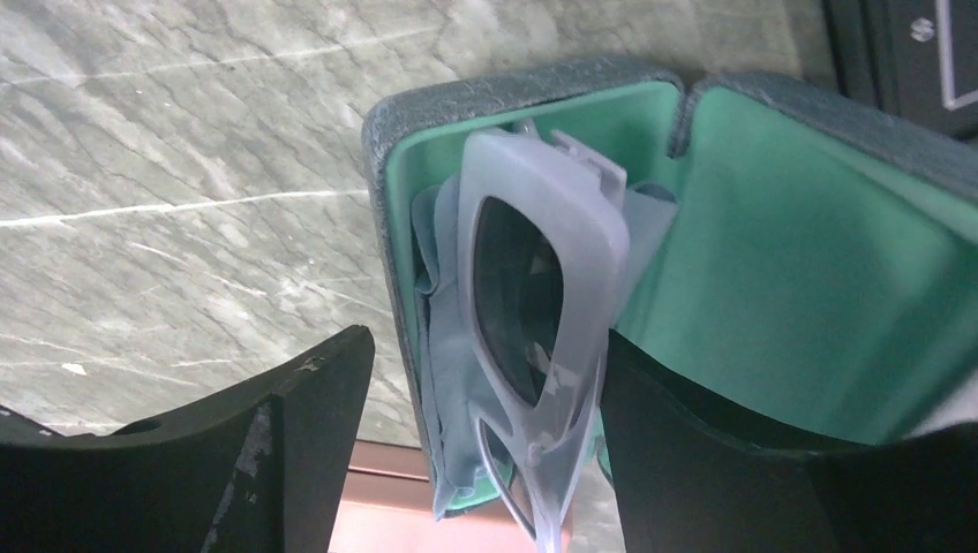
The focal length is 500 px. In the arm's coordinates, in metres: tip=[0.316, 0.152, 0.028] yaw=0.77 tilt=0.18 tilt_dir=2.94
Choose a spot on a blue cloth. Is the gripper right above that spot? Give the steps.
Blue cloth: at (444, 334)
Where the gripper would land: (478, 336)
Error right in the image ~ -0.006 m
Error up in the image ~ 0.018 m
Image right, in the arm's axes = (cos(yaw), sin(yaw)) = (cos(0.77), sin(0.77)) = (0.718, 0.696)
Image up, in the arm's axes = (-sin(yaw), cos(yaw)) = (-0.696, 0.718)
Move = error right * image right + error up * image up = -0.006 * (0.718, 0.696) + 0.018 * (-0.696, 0.718) = (-0.017, 0.009) m
Target = tip + move = (0.316, 0.152) + (-0.017, 0.009) = (0.299, 0.161) m
Length of the move = sqrt((-0.017)**2 + 0.009**2) = 0.019 m
Lined up (within 0.02 m)? 0.019 < 0.02, so yes
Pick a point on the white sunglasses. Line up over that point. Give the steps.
White sunglasses: at (542, 311)
Where the gripper would land: (478, 336)
Error right in the image ~ 0.018 m
Error up in the image ~ 0.033 m
Image right, in the arm's axes = (cos(yaw), sin(yaw)) = (cos(0.77), sin(0.77)) = (0.718, 0.696)
Image up, in the arm's axes = (-sin(yaw), cos(yaw)) = (-0.696, 0.718)
Move = error right * image right + error up * image up = 0.018 * (0.718, 0.696) + 0.033 * (-0.696, 0.718) = (-0.010, 0.036) m
Target = tip + move = (0.316, 0.152) + (-0.010, 0.036) = (0.306, 0.188) m
Length of the move = sqrt((-0.010)**2 + 0.036**2) = 0.037 m
Lined up already (within 0.02 m)? 0.037 >= 0.02, so no
